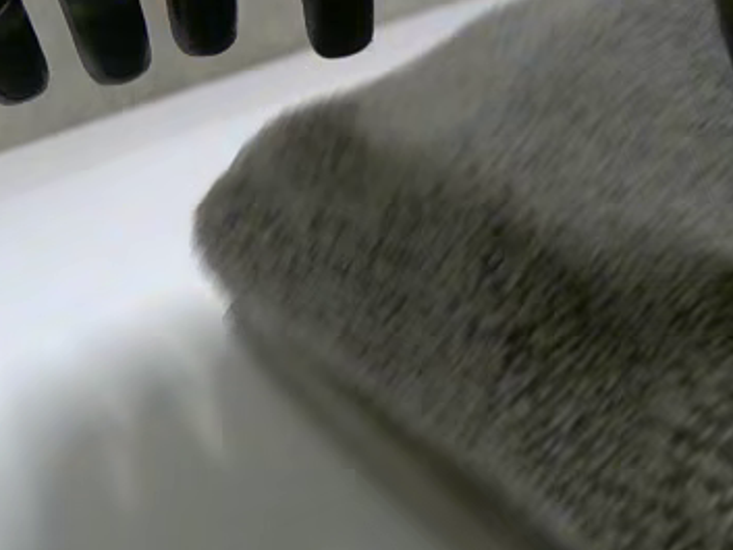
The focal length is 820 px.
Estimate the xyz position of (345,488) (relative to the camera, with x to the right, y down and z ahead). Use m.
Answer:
(-0.007, 0.073, 0.275)

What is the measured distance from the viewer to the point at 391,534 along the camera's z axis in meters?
0.256

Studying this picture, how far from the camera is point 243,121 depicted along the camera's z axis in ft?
1.890

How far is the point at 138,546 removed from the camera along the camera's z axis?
10.40 inches

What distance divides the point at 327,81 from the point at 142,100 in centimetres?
14.7

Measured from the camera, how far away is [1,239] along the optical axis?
46.5 centimetres

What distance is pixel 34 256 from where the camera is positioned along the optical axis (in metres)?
0.443

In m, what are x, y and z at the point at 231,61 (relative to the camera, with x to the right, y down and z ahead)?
(-0.110, -0.173, 0.668)

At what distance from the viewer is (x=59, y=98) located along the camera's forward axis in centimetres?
61.0

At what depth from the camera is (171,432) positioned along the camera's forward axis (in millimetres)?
309

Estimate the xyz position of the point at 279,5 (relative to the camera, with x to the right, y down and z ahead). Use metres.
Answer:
(-0.072, -0.221, 0.676)

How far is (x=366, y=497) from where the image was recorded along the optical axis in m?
0.270

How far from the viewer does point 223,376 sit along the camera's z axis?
33.4 cm

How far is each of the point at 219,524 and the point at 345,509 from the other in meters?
0.043
